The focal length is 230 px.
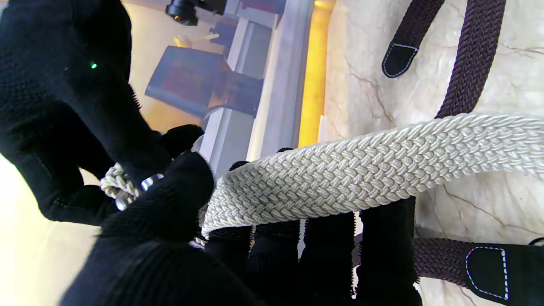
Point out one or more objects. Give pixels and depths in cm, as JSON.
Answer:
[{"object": "cream belt", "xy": [365, 170], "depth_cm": 9.9}, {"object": "dark brown belt", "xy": [471, 63], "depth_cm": 16.7}]

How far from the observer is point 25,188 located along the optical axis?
0.392 metres

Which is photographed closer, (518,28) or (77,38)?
(77,38)

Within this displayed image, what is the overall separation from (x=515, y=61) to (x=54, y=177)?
0.298m

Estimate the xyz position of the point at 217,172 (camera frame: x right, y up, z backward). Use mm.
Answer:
(-100, -24, -481)

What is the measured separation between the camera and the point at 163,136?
0.540 feet

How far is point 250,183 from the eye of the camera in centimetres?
11.0

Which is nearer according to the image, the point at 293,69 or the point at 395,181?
the point at 395,181

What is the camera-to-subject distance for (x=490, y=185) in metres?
0.159

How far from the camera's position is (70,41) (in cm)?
10.0

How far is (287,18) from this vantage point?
0.712 m

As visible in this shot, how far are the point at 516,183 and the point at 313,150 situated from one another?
14.1cm

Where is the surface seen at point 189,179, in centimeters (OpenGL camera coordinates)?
(-2.5, -0.6, -7.7)

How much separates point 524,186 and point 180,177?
0.194 m

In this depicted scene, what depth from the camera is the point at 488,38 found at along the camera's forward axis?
0.166 meters

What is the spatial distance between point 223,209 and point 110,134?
6.1 centimetres

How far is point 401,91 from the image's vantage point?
0.929ft

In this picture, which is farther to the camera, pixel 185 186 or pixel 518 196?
pixel 518 196
